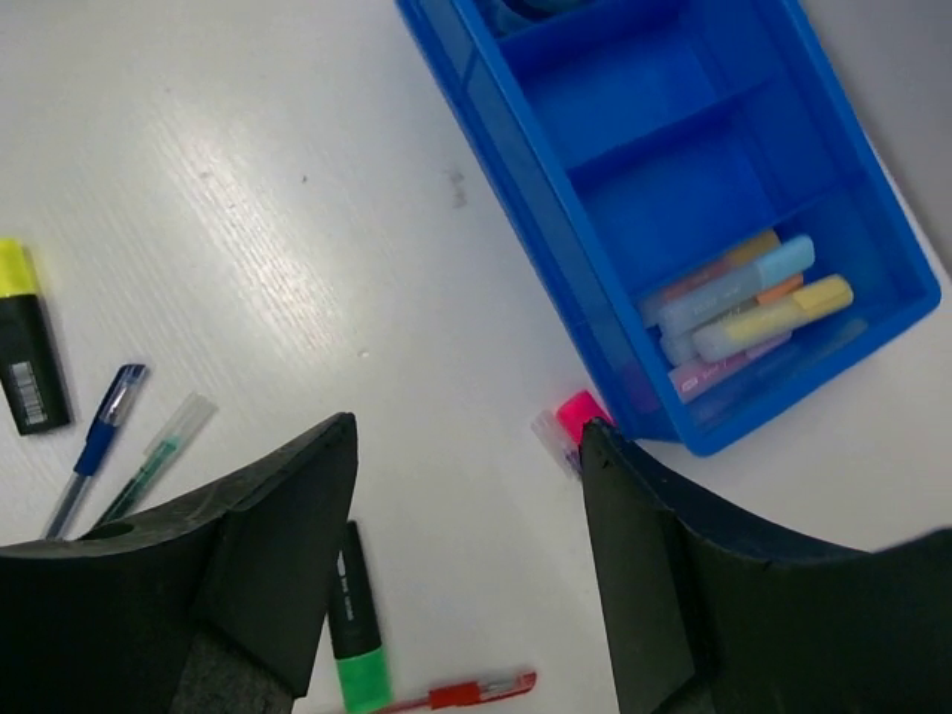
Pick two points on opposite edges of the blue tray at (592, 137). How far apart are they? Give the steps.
True span ≈ 20.9 cm
Opposite edges: (524, 243), (836, 79)
Span in pixels = √((836 - 524)² + (243 - 79)²) = 352 px
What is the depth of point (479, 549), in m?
0.359
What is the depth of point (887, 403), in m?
0.434
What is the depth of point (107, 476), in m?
0.319
